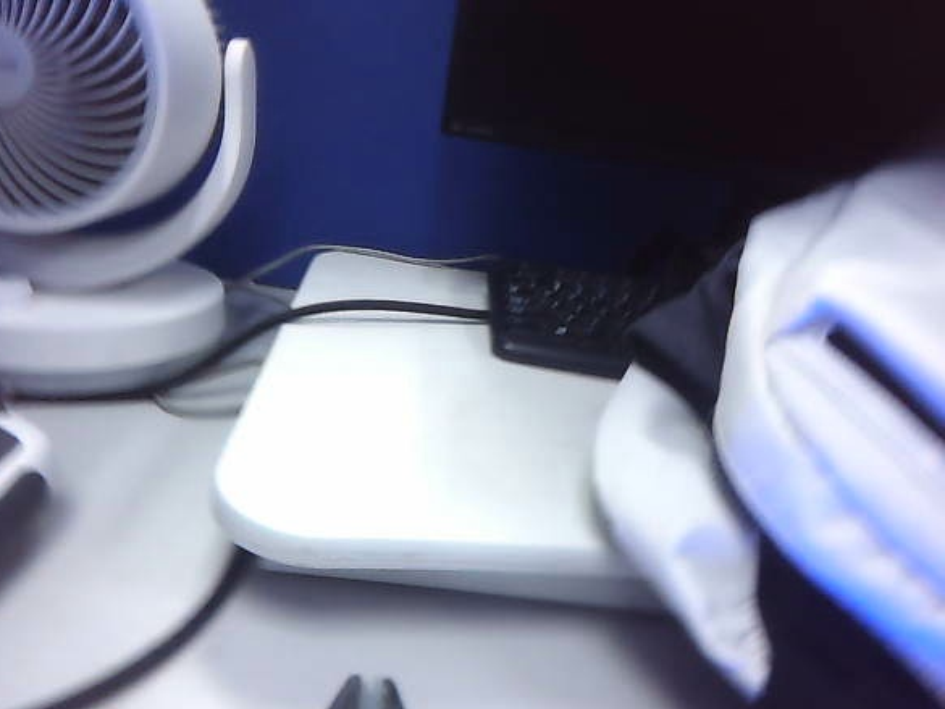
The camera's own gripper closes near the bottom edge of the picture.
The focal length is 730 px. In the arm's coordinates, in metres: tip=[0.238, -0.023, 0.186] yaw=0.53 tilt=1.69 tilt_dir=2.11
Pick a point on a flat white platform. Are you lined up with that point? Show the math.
Flat white platform: at (398, 469)
Where the gripper would land, going straight down: below the picture
Gap right in the picture ≈ 0.003 m
Gap up in the picture ≈ 0.252 m
Picture right, in the arm's axes = (cos(yaw), sin(yaw)) = (cos(0.53), sin(0.53)) = (0.863, 0.506)
Picture up, in the arm's axes = (-sin(yaw), cos(yaw)) = (-0.506, 0.863)
Move = gap right * picture right + gap up * picture up = 0.003 * (0.863, 0.506) + 0.252 * (-0.506, 0.863) = (-0.125, 0.219) m
Goal = tip + move = (0.238, -0.023) + (-0.125, 0.219) = (0.113, 0.196) m
Distance to move = sqrt((-0.125)^2 + 0.219^2) = 0.252 m
Lined up (within 0.02 m)? 0.252 >= 0.02, so no
